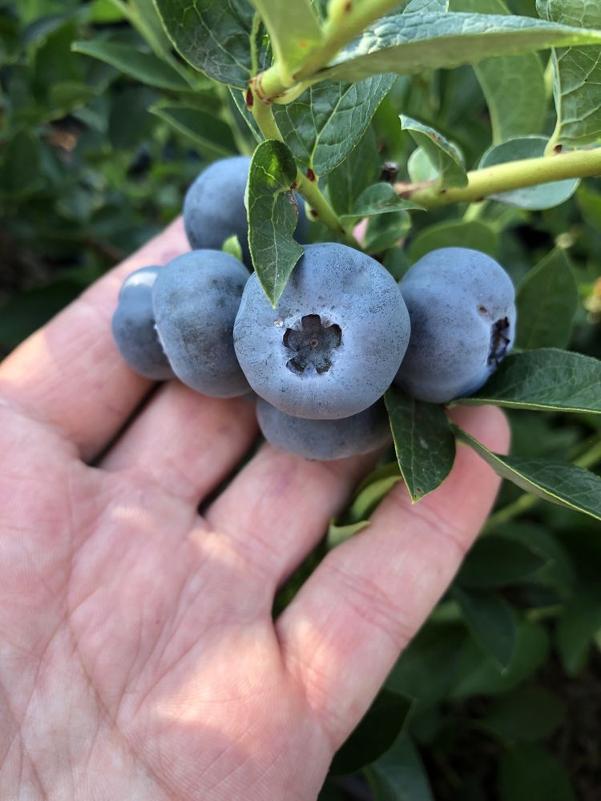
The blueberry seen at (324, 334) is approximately 0.025 metres in width.
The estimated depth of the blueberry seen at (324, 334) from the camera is 0.144 metres.
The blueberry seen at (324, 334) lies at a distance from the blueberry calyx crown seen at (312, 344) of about 0.002 metres.
